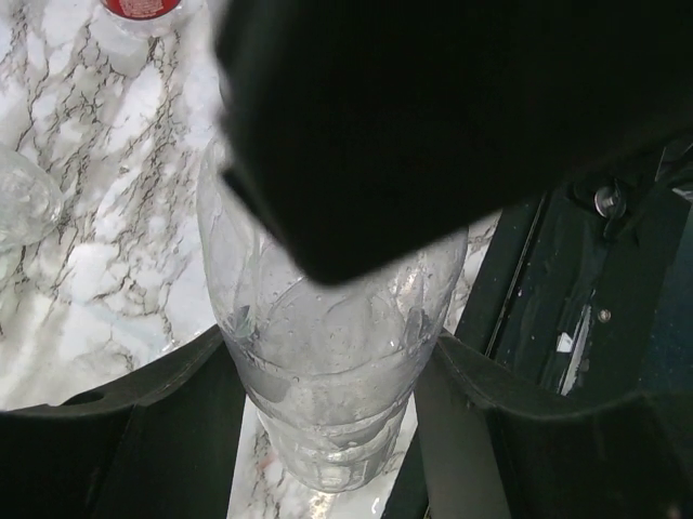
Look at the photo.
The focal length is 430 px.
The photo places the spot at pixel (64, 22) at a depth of 31.3 cm.
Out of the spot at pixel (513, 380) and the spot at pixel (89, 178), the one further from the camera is the spot at pixel (89, 178).
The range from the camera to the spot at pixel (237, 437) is 12.2 cm.
